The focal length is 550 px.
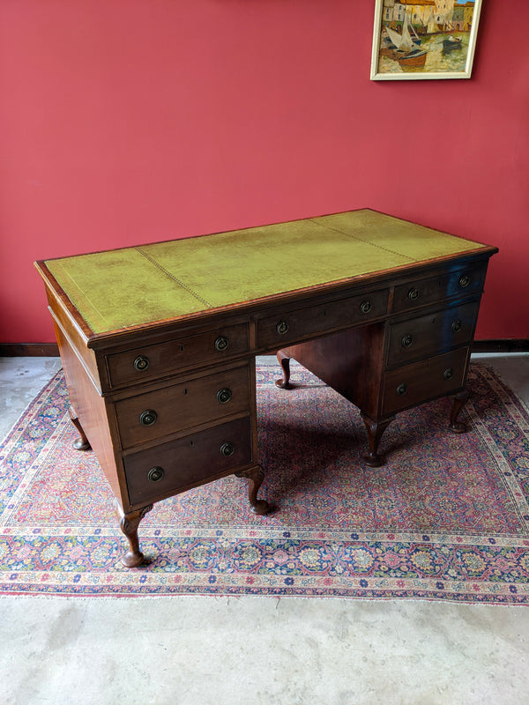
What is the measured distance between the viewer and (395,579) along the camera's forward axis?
208 cm

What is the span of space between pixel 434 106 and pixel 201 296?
2024mm

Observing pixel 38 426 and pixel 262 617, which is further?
pixel 38 426

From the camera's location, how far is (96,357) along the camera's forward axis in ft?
5.65

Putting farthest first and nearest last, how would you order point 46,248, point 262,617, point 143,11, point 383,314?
point 46,248 → point 143,11 → point 383,314 → point 262,617

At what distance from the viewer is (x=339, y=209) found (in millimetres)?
3373

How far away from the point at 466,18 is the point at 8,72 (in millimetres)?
2418

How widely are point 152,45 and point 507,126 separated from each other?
6.56 feet

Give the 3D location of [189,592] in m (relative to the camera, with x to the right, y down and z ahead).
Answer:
(-0.28, 0.89, 2.05)

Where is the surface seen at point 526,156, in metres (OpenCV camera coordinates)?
(1.51, -1.13, 3.19)

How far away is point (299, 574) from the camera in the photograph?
2.11 metres

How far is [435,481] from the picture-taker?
2566 mm

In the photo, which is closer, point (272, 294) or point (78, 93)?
point (272, 294)

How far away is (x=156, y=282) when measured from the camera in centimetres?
209

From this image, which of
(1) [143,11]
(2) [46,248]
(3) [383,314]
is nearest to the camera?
(3) [383,314]

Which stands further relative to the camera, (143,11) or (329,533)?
(143,11)

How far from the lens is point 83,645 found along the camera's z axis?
187 cm

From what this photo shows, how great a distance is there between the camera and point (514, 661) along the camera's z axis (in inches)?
70.8

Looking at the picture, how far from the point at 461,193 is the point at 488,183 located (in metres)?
0.16

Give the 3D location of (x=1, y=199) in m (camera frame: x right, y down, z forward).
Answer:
(-1.54, -0.89, 3.24)

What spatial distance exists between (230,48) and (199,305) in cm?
181

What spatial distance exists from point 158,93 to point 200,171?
458mm

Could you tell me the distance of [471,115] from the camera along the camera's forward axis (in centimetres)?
311
